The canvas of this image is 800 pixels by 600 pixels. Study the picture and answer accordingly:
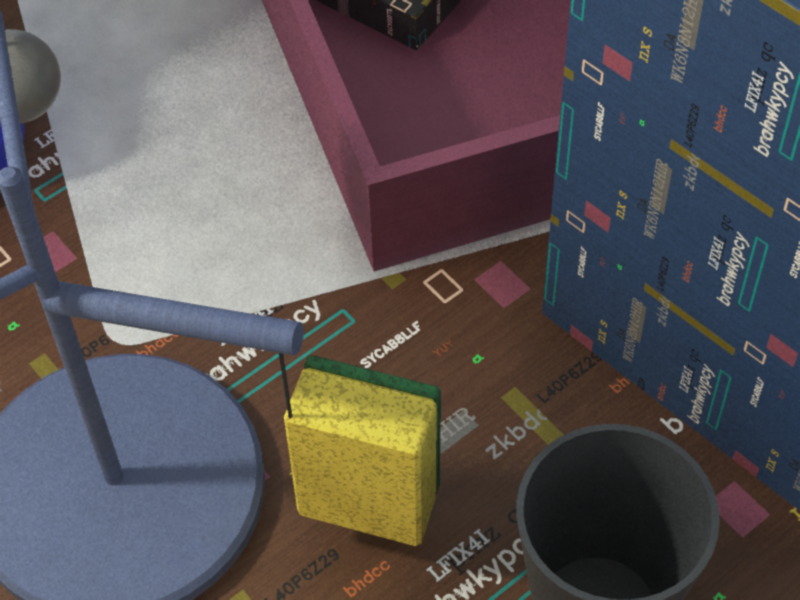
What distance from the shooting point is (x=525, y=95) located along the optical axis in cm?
94.6

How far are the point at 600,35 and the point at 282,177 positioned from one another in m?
0.287

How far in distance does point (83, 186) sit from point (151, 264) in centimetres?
6.7

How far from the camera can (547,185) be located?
2.868 feet

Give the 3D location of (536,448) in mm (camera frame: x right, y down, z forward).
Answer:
(67, 73, 824)

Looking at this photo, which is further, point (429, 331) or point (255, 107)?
point (255, 107)

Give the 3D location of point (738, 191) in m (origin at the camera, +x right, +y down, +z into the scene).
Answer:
(0.136, -0.044, 0.674)

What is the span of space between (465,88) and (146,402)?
0.265 m

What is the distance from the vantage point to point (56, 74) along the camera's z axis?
710 millimetres

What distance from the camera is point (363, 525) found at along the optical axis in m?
0.765

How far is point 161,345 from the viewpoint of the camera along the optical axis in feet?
2.828

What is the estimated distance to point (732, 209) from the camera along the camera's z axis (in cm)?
68.5

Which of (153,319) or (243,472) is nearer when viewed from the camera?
(153,319)

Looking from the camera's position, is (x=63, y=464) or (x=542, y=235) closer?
(x=63, y=464)

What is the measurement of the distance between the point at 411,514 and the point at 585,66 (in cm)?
20.9

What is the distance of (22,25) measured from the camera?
98.7 centimetres

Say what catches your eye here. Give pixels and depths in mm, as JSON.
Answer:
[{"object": "ball", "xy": [32, 74], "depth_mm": 699}]

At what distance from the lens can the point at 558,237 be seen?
2.640 ft
